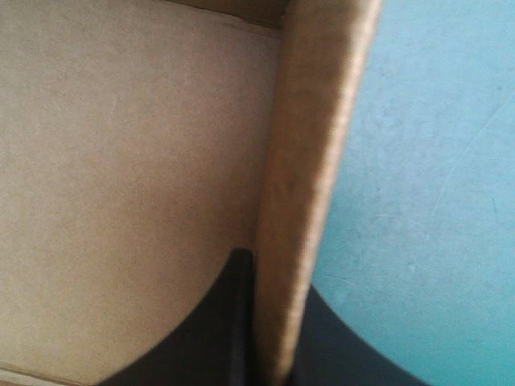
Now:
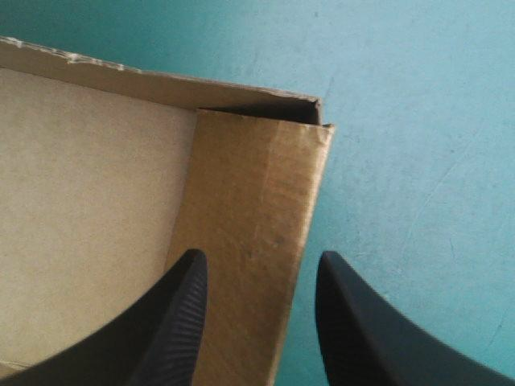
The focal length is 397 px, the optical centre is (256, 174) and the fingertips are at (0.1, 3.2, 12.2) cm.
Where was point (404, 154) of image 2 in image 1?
[441, 92]
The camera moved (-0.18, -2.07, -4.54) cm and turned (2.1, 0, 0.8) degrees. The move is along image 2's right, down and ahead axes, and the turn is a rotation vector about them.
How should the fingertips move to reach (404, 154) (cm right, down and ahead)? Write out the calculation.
Same point in image 1: (441, 92)
Lens distortion: small
Corrected for the turn = (441, 92) rotated by (-2.1, 0, -0.8) degrees = (439, 105)
Parallax in y = 105 - 154 = -49 px
Pixels from centre = 105 - 174 = -69 px
Depth = (focal length * move down - pixels from centre * move ahead) / parallax = (397 * (-2.07) - (-69) * (-4.54)) / (-49) = (-821.79 - 313.26) / (-49) = -1135.05 / (-49) = 23.2 cm
Right of the camera = (x - centre x) * depth / focal length = (404 - 256) * 23.2 / 397 = 8.6 cm
Down from the camera = (y - centre y) * depth / focal length = (154 - 174) * 23.2 / 397 = -1.2 cm
Offset = (right, down, depth) - fingertips = (8.6, -1.2, 23.2) - (0.1, 3.2, 12.2) = (8.5, -4.4, 11.0) cm
Between the fingers? no
